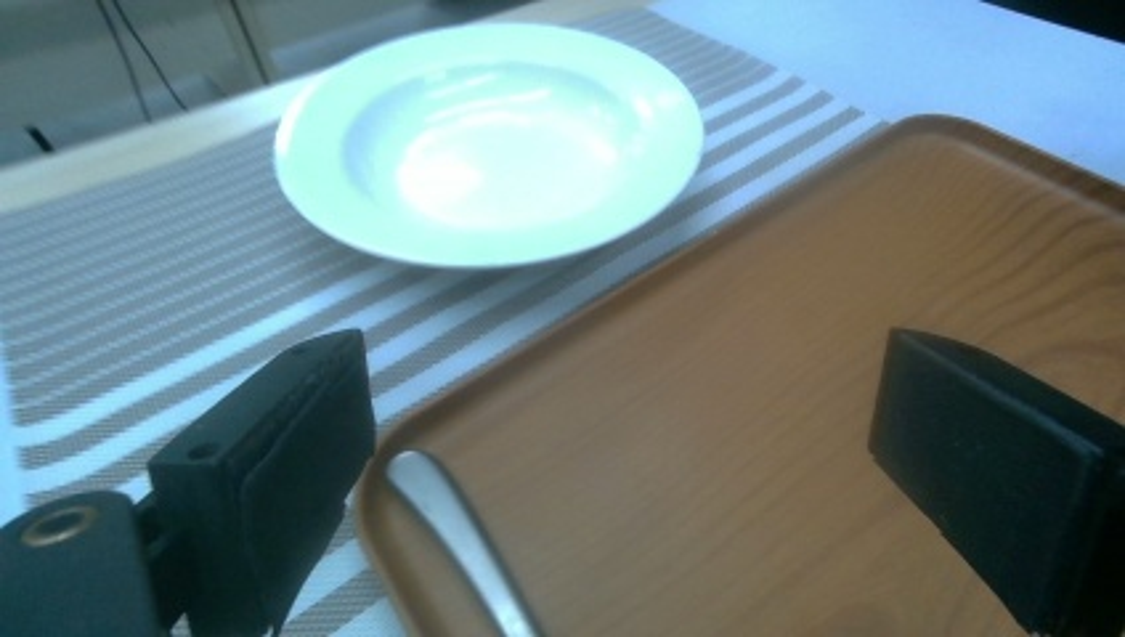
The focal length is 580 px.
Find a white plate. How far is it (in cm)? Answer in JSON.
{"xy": [489, 144], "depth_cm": 32.3}
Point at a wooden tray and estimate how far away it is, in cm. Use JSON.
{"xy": [693, 510], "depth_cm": 19.4}
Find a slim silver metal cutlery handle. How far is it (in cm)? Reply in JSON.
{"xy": [423, 484], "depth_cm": 19.6}
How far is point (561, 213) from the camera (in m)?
0.281
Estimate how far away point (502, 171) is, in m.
0.309
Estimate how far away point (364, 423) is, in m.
0.088
